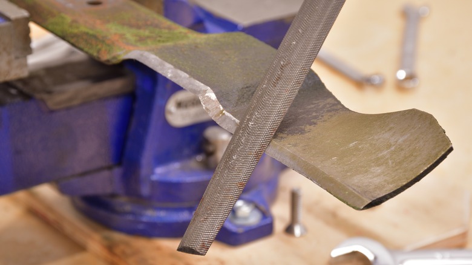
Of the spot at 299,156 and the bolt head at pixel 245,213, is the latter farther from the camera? Yes.
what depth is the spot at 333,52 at 119.1 centimeters.
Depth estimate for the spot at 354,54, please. 119.3 centimeters.
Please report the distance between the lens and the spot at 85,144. 81.5 centimeters.
